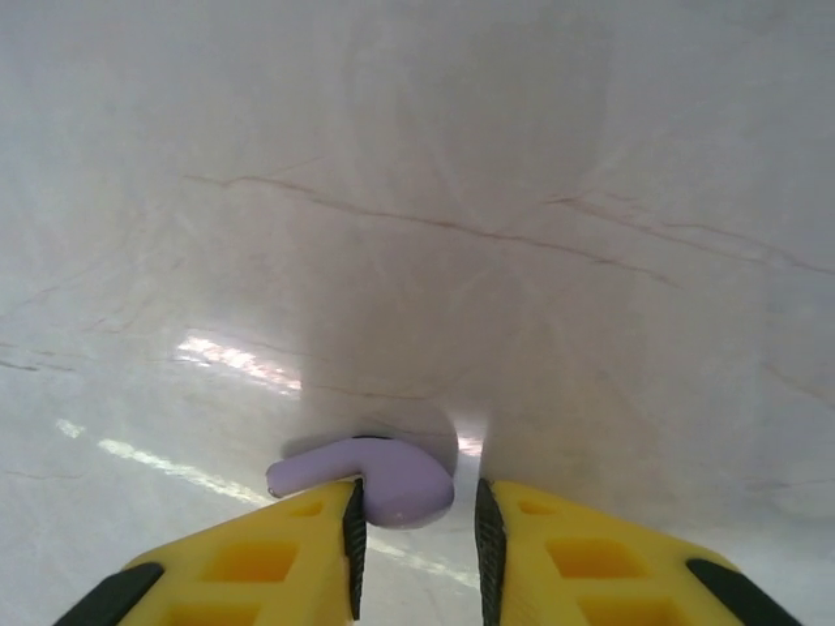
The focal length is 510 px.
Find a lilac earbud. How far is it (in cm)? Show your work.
Location: (407, 485)
Endpoints: (296, 456), (452, 502)
Size in the image = sqrt((452 - 296)^2 + (502 - 456)^2) = 163 px
Physical size ≈ 2.9 cm
Distance = focal length * physical size / size in the image = 510 * 2.9 / 163 = 9.1 cm
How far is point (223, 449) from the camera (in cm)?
9.6
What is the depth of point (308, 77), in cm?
6.9
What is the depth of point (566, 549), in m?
0.069
